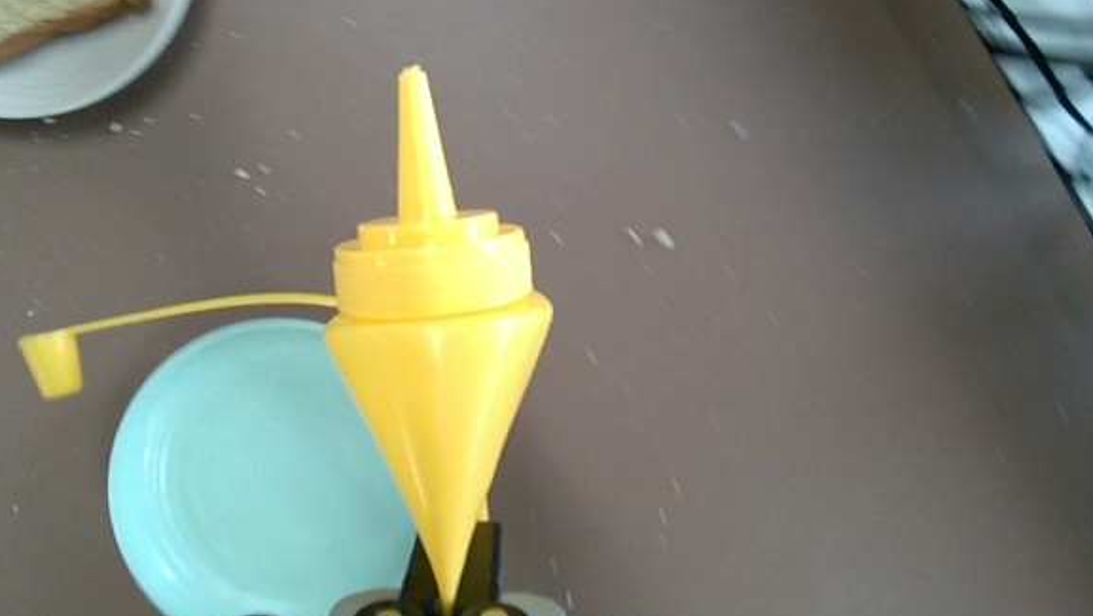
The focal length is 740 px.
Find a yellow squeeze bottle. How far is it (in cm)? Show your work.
Position in the image: (436, 381)
Endpoints: (337, 307), (533, 371)
Size in pixels = √((533 - 337)² + (371 - 307)²) = 206 px
Real size ≈ 4.0 cm
Depth = focal length · real size / size in pixels = 740 · 4.0 / 206 = 14.4 cm
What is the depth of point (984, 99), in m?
0.435
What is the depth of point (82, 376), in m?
0.428
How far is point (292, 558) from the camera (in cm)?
43.8
